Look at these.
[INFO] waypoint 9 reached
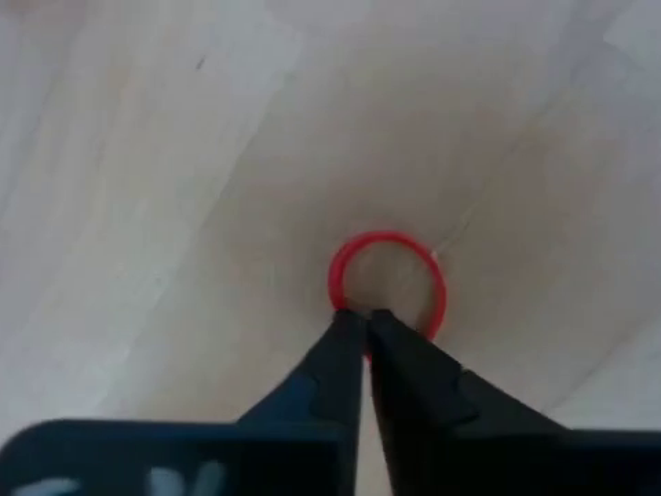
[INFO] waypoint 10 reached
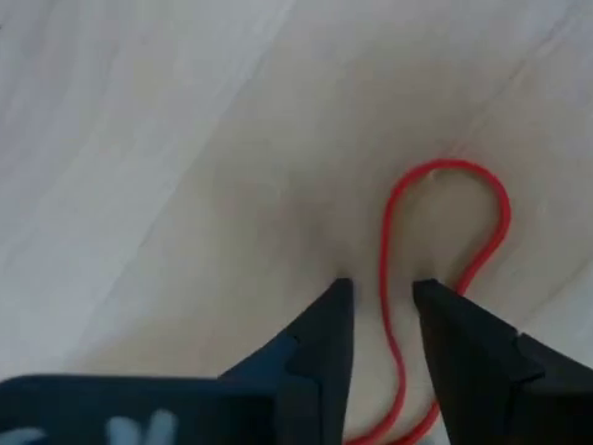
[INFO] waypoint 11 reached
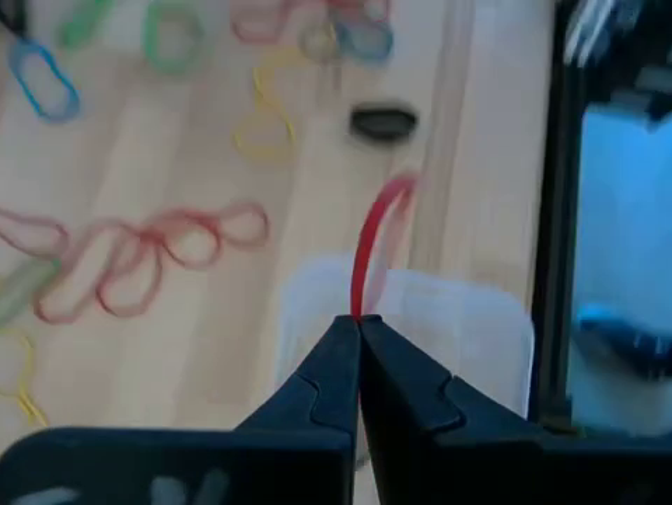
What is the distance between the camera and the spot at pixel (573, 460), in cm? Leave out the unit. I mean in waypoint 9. 3.5
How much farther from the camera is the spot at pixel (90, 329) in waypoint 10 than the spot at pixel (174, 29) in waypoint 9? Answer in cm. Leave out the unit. 2.6
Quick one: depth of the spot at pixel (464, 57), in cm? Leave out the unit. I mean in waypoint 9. 8.2
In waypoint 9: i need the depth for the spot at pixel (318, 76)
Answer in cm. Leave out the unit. 8.6
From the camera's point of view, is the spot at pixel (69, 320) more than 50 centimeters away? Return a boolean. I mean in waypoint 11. false
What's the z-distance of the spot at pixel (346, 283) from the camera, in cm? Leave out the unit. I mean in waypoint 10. 9.5
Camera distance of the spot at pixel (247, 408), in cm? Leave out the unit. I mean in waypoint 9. 11.0
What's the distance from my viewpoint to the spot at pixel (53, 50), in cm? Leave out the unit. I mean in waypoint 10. 9.0
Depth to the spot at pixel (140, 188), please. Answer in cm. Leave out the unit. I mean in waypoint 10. 9.6
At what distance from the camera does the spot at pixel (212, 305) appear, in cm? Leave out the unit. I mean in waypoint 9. 10.3
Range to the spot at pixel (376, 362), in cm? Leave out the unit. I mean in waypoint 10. 9.8
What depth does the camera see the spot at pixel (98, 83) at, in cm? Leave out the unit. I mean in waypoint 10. 9.0
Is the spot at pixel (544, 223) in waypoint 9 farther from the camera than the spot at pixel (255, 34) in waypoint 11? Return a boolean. false
